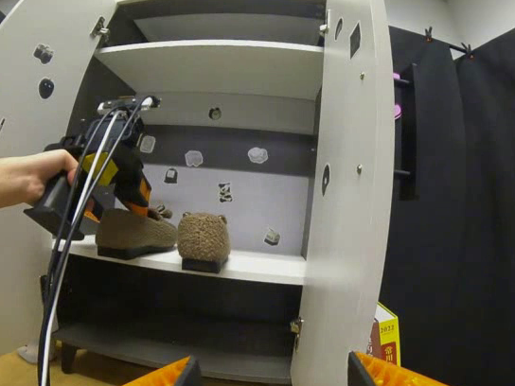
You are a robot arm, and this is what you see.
Edge to edge, the brown fuzzy shoe near (204, 248) spans seven centimetres.
The distance from the camera to the small box near (384, 328) is forty-three centimetres.
